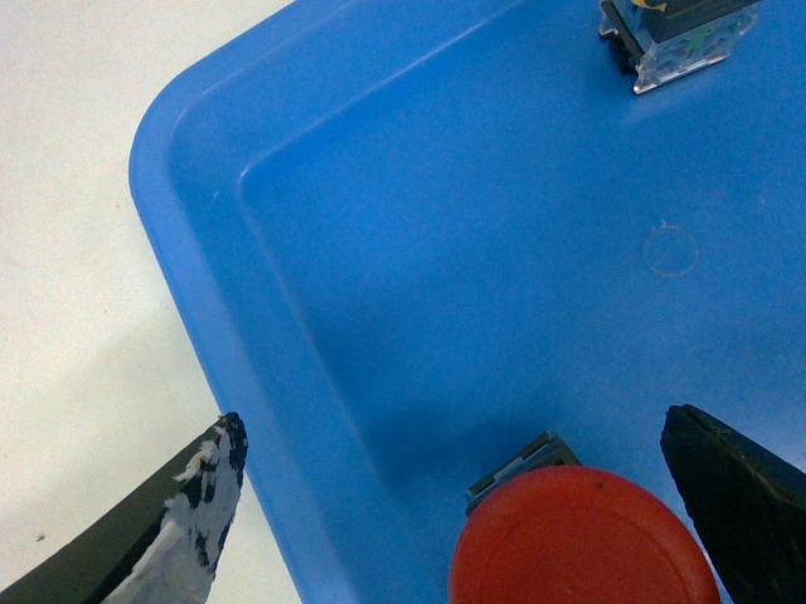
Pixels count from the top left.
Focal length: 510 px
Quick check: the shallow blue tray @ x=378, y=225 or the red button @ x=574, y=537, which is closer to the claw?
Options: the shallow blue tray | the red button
the red button
